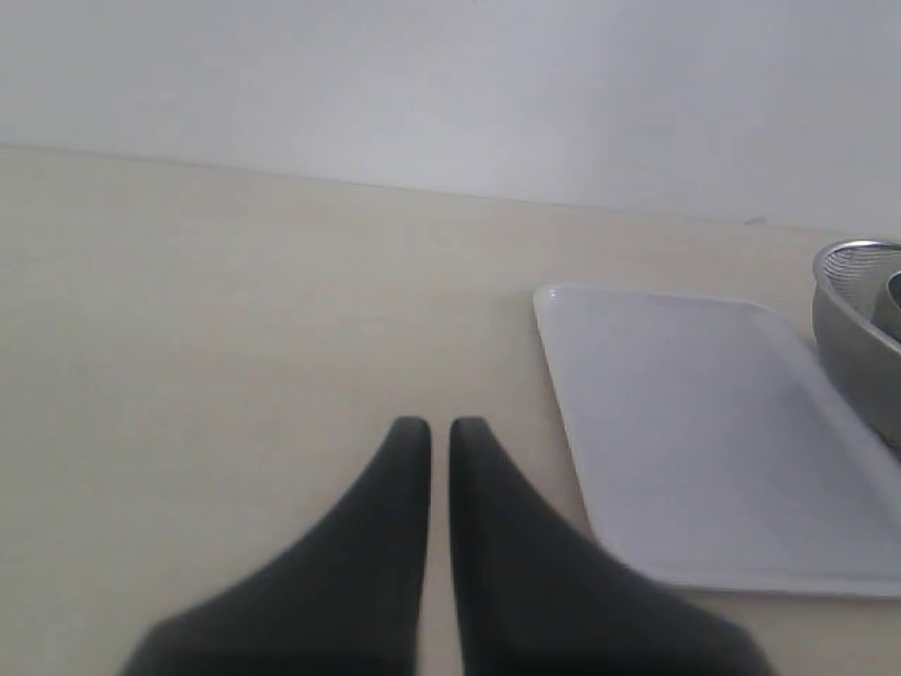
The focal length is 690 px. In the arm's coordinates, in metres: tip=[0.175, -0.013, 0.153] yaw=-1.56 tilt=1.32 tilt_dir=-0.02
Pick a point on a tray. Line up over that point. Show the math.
Tray: at (704, 438)
Spot straight below the gripper: below the picture
Error right in the picture: about 0.173 m
Error up in the picture: about 0.208 m
Picture right, in the arm's axes = (cos(yaw), sin(yaw)) = (cos(-1.56), sin(-1.56)) = (0.011, -1.000)
Picture up, in the arm's axes = (-sin(yaw), cos(yaw)) = (1.000, 0.011)
Move = error right * picture right + error up * picture up = 0.173 * (0.011, -1.000) + 0.208 * (1.000, 0.011) = (0.210, -0.171) m
Target = tip + move = (0.175, -0.013) + (0.210, -0.171) = (0.385, -0.184) m
Distance to move = sqrt(0.210^2 + (-0.171)^2) = 0.271 m
Already lined up (within 0.02 m)? 0.271 >= 0.02, so no
